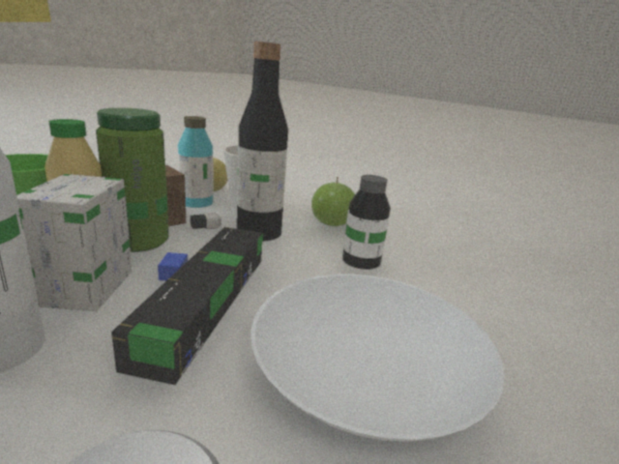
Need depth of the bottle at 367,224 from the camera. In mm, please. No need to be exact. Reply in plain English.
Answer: The bottle at 367,224 is at a depth of 449 millimetres.
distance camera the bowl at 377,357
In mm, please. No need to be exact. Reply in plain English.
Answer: The scene depth at the bowl at 377,357 is 325 millimetres.
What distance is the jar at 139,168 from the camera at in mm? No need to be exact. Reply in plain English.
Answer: The scene depth at the jar at 139,168 is 422 millimetres.
